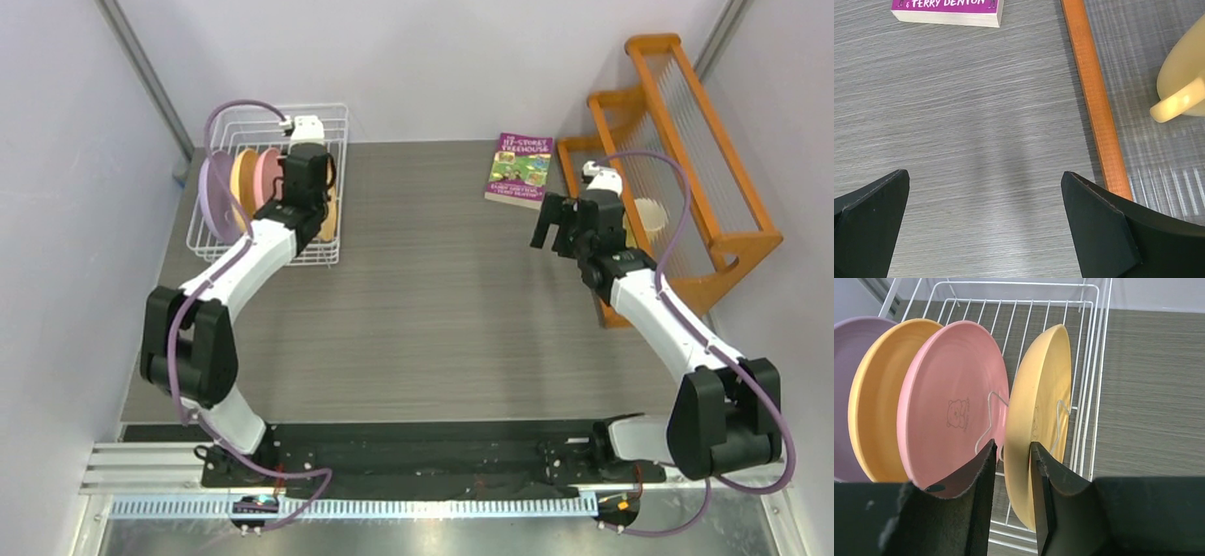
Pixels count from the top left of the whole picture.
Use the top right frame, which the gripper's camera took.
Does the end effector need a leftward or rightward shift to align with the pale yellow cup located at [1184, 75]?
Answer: right
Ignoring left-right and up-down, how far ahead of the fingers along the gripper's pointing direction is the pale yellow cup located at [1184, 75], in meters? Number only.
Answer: 0.085
